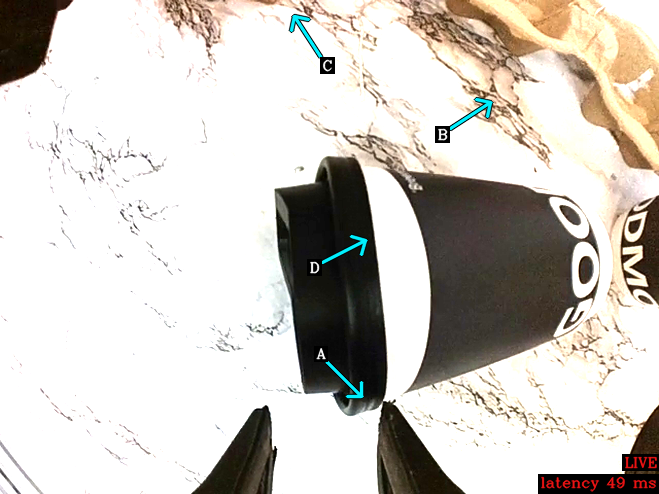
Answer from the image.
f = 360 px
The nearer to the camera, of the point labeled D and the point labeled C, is the point labeled D.
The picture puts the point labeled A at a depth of 88 mm.
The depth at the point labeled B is 175 mm.
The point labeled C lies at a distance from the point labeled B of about 124 mm.
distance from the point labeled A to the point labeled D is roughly 42 mm
